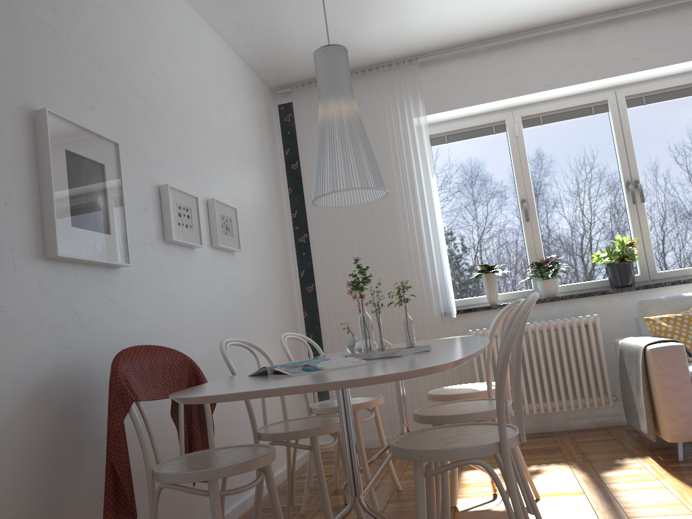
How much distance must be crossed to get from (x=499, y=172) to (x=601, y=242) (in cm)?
93

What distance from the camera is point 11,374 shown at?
1.82 m

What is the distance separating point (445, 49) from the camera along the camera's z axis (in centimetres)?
457

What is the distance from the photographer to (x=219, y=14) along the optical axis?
12.1 ft

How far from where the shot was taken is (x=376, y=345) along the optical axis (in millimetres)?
2448

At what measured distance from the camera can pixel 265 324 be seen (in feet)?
13.0

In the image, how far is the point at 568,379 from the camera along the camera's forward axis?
403cm

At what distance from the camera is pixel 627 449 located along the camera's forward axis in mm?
3456

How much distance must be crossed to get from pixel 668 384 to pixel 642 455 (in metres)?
0.48

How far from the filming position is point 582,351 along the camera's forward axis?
4144 millimetres

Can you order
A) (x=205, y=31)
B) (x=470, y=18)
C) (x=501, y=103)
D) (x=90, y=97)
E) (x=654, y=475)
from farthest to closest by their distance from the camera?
1. (x=501, y=103)
2. (x=470, y=18)
3. (x=205, y=31)
4. (x=654, y=475)
5. (x=90, y=97)

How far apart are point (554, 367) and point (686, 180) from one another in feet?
5.56

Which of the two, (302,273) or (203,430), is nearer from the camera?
(203,430)

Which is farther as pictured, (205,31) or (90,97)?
(205,31)

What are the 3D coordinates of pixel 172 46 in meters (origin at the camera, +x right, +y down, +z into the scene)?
(-0.93, -1.21, 3.23)

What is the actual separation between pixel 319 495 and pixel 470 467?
2.95 feet

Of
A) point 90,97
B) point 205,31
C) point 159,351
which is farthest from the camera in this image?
point 205,31

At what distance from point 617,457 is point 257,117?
10.7 ft

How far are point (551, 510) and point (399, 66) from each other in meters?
3.31

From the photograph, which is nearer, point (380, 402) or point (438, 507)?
point (438, 507)

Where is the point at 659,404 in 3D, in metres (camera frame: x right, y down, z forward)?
(1.62, 0.69, 3.10)

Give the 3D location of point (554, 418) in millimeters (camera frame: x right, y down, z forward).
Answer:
(1476, 1052, 4242)

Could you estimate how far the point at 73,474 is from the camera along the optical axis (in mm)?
2010
